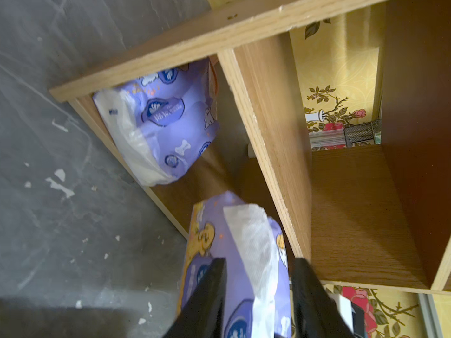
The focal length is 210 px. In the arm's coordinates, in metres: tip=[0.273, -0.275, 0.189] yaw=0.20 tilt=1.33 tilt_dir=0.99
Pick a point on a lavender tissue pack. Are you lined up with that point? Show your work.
Lavender tissue pack: pixel (234, 232)
Spot straight below the gripper: (15, 250)
Error right in the picture ≈ 0.061 m
Error up in the picture ≈ 0.011 m
Picture right, in the arm's axes = (cos(yaw), sin(yaw)) = (cos(0.20), sin(0.20)) = (0.980, 0.199)
Picture up, in the arm's axes = (-sin(yaw), cos(yaw)) = (-0.199, 0.980)
Move = error right * picture right + error up * picture up = 0.061 * (0.980, 0.199) + 0.011 * (-0.199, 0.980) = (0.058, 0.023) m
Goal = tip + move = (0.273, -0.275) + (0.058, 0.023) = (0.331, -0.252) m
Distance to move = sqrt(0.058^2 + 0.023^2) = 0.062 m
Lined up (within 0.02 m)? 0.062 >= 0.02, so no
